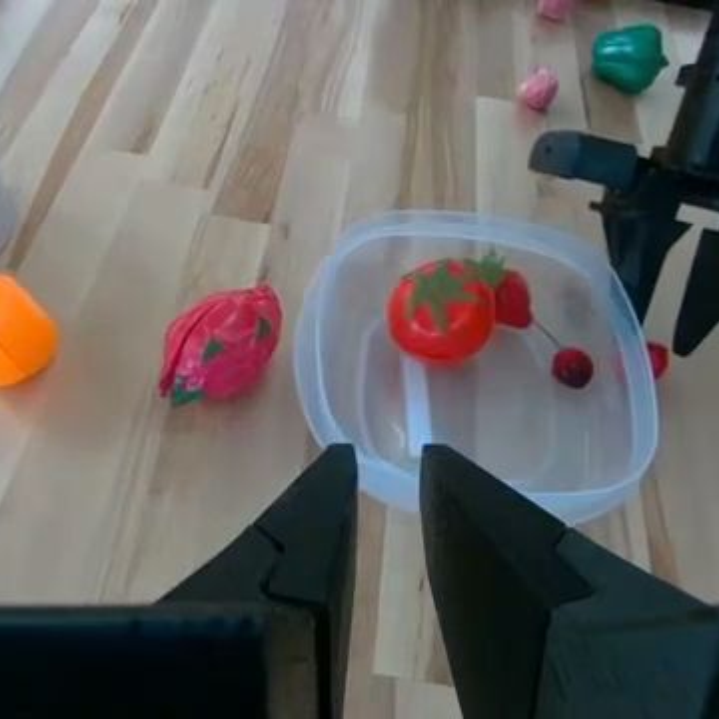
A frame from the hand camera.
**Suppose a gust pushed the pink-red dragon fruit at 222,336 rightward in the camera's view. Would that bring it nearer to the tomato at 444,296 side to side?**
Yes.

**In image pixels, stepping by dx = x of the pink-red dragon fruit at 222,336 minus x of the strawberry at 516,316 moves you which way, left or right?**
Left.

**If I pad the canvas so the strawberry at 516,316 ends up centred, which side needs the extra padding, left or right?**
Right.

